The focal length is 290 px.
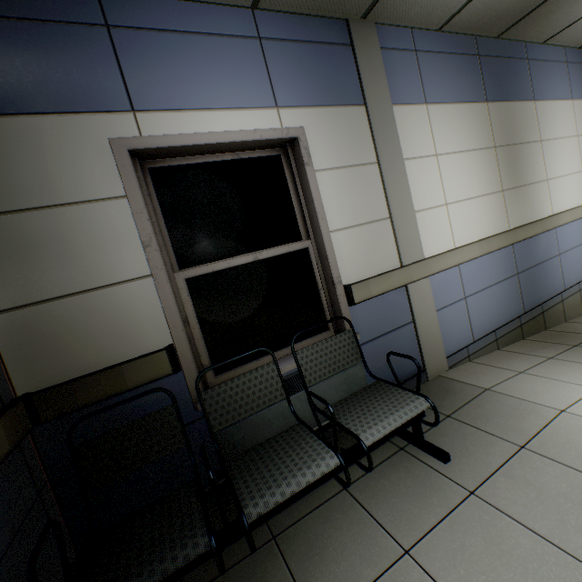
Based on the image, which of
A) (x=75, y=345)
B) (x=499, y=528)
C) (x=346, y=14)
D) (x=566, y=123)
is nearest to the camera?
(x=499, y=528)

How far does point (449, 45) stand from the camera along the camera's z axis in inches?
119

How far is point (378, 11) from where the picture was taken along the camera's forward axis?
246 centimetres

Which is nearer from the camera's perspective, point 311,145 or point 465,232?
point 311,145

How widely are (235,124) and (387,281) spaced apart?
68.7 inches

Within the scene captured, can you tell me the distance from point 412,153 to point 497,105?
159cm

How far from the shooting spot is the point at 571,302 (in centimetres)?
400

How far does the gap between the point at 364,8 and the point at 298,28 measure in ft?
1.97

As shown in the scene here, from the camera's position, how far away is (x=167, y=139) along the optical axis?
1864 mm

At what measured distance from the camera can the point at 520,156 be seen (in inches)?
140

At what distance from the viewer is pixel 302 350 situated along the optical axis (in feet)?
6.75

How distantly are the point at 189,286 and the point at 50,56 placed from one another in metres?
1.49

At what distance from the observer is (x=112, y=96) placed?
5.77 feet

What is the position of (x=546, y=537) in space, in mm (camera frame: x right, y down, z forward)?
(1134, 1094, 1289)

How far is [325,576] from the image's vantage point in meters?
1.37

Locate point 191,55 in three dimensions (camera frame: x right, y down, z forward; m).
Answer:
(-0.67, -1.58, 1.95)

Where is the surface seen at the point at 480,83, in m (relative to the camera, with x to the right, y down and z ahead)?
(2.11, -2.32, 3.24)

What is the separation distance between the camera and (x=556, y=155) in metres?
3.91

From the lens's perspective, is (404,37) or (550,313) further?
(550,313)

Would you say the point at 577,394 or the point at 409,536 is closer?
the point at 409,536

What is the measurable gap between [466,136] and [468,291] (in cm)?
167

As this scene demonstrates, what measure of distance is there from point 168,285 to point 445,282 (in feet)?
8.55

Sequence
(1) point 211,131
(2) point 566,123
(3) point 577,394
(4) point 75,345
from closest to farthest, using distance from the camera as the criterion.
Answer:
(4) point 75,345 < (1) point 211,131 < (3) point 577,394 < (2) point 566,123
